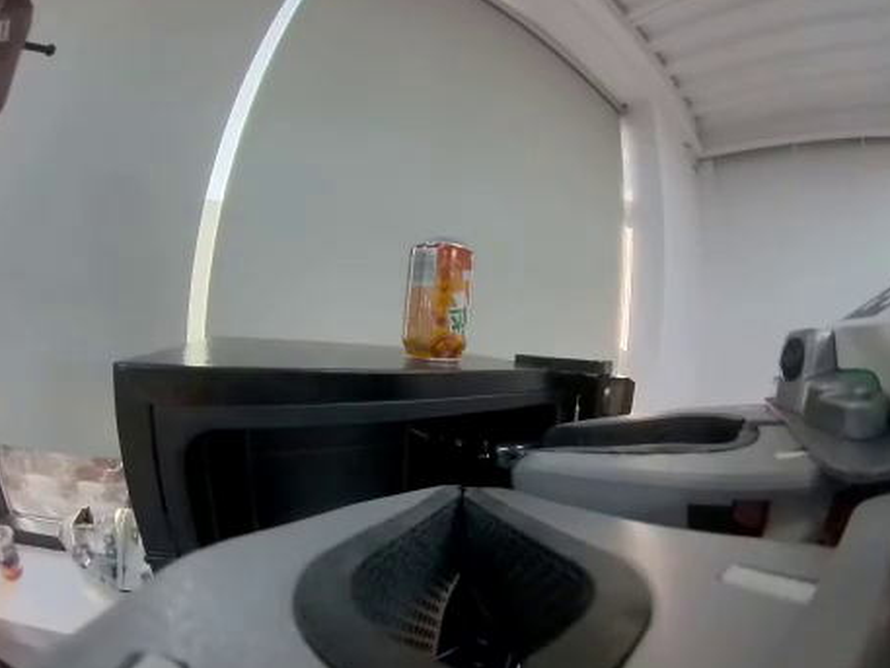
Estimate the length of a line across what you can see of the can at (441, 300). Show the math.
Real span ≈ 6.0 cm
Edge pixels: (405, 298), (469, 302)
Span in pixels = sqrt((469 - 405)^2 + (302 - 298)^2) = 64 px
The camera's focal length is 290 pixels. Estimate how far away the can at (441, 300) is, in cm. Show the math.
Depth = focal length * real span / span in pixels = 290 * 6.0 / 64 = 27.2 cm
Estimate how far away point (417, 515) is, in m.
0.083
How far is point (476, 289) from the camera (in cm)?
91.0
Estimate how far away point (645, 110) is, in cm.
131.1
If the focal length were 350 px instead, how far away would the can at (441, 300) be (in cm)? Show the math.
Depth = focal length * real span / span in pixels = 350 * 6.0 / 64 = 32.8 cm
